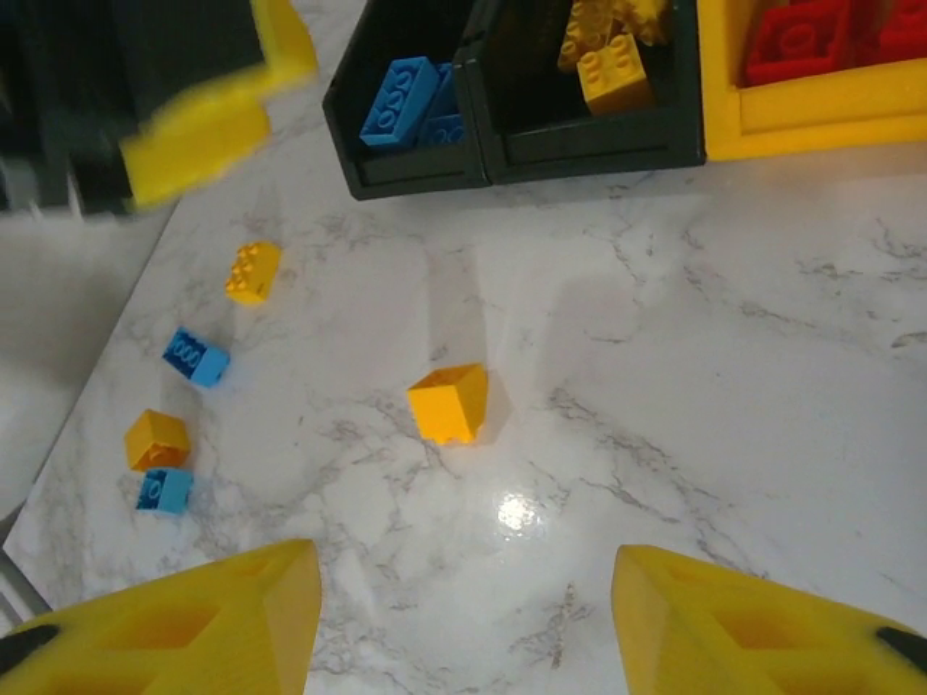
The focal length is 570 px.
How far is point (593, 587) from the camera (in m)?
0.242
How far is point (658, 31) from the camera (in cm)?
32.0
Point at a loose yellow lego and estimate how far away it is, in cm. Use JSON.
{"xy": [449, 403], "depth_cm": 29.0}
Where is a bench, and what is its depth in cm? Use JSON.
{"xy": [724, 361], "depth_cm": 24.8}
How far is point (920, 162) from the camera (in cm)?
23.4
